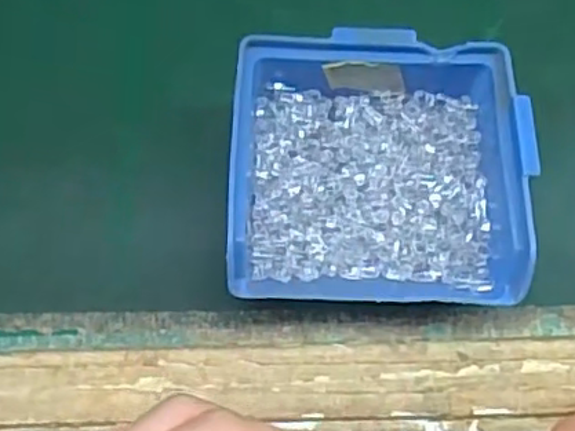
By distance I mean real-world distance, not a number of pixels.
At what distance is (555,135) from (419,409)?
0.130m

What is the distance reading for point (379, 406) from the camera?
28.6 centimetres

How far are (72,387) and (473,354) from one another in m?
0.145

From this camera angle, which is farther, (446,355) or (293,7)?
(293,7)

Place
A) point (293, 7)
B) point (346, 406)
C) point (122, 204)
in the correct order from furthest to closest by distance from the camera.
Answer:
point (293, 7) → point (122, 204) → point (346, 406)

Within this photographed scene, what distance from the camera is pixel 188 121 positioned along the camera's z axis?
1.079 feet

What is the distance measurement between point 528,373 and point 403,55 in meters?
0.125

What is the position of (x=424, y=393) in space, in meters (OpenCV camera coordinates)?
(0.049, 0.063, 0.287)

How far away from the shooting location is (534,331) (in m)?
0.294

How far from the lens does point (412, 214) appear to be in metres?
0.295

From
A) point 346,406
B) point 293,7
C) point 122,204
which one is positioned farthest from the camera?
point 293,7

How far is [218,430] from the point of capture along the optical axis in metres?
0.211

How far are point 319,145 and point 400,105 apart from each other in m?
0.036

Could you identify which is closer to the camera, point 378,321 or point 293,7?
point 378,321

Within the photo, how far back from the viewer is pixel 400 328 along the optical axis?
294 millimetres

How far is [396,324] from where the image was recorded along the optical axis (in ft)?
0.965

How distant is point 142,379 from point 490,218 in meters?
0.139

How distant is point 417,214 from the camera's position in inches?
11.63

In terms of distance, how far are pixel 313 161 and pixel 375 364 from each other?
0.079 m

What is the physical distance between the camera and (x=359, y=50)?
0.947 ft

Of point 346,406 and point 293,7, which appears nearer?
point 346,406

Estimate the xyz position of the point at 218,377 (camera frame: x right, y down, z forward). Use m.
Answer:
(-0.025, 0.058, 0.287)

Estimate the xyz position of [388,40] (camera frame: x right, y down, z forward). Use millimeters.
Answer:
(37, -65, 287)
